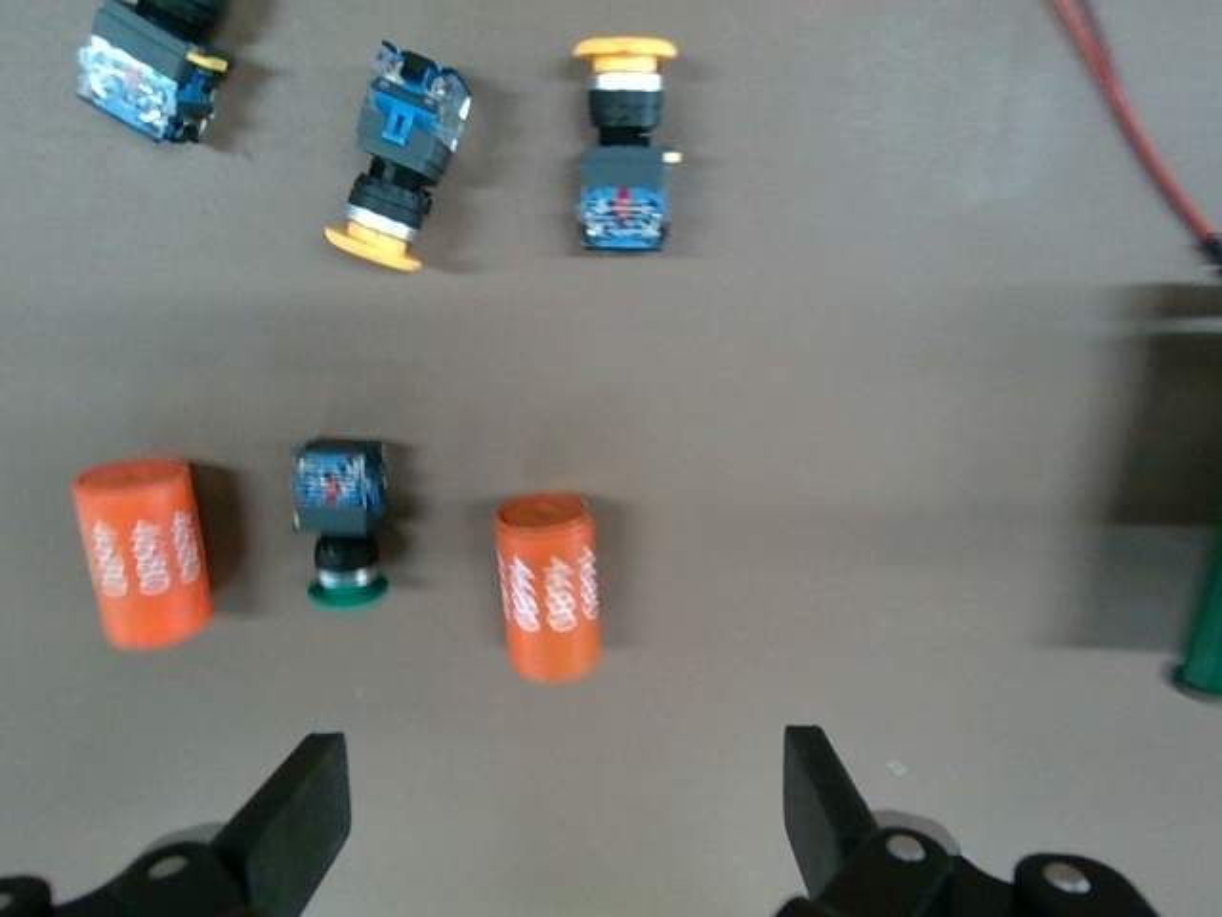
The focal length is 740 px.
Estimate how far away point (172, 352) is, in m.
0.344
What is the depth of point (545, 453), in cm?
35.9
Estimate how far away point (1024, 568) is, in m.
0.374
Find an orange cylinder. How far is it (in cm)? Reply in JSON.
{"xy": [138, 516], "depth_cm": 33.0}
